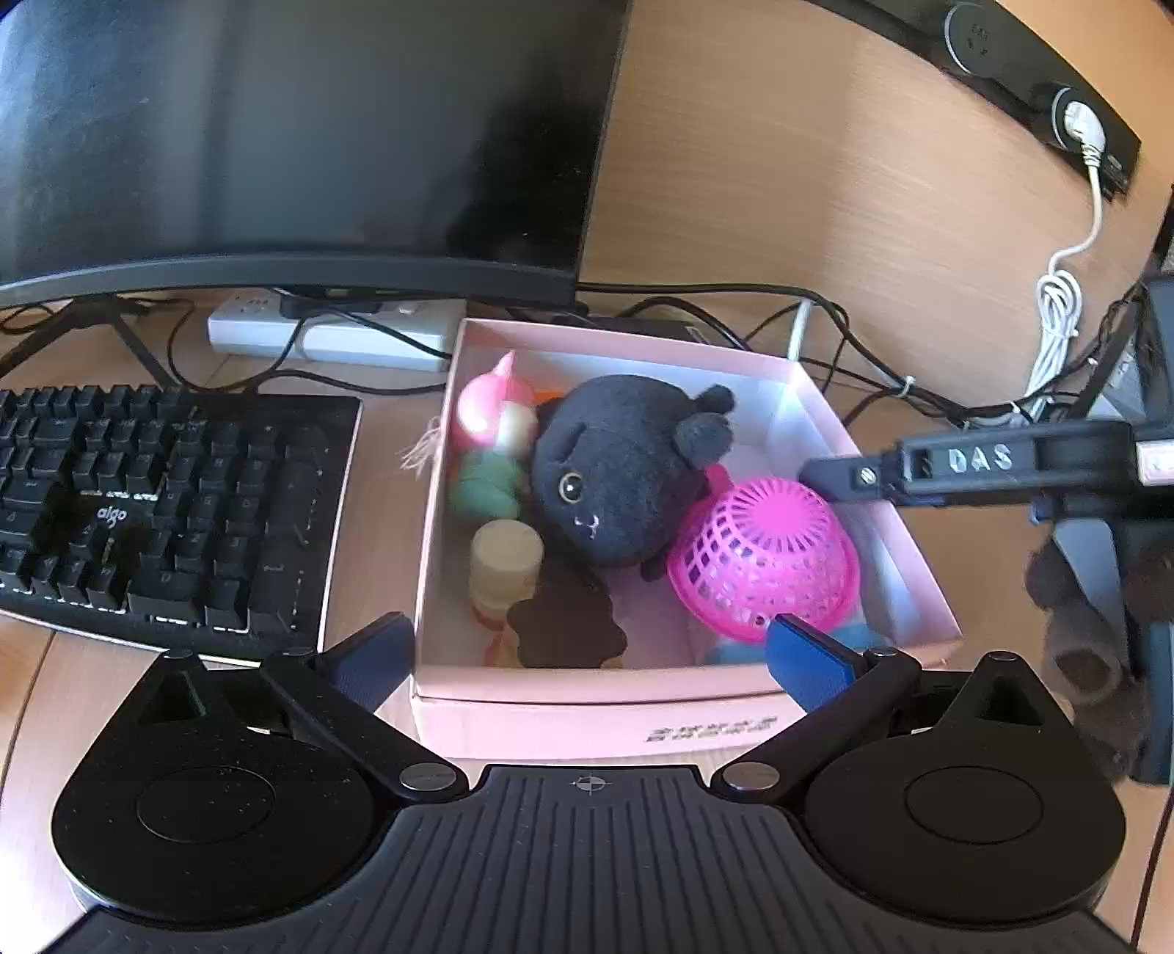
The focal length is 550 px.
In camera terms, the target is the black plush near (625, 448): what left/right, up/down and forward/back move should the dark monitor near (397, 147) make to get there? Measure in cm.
Right: 9.7 centimeters / down: 13.7 centimeters / back: 1.1 centimeters.
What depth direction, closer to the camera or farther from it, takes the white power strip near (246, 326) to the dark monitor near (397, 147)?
Closer.
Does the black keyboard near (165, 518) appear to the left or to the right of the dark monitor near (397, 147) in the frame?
Left.
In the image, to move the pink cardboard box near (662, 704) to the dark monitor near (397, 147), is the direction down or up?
Up.
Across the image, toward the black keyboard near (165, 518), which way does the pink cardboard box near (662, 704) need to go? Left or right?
Left.
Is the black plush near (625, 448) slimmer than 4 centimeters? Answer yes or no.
No.
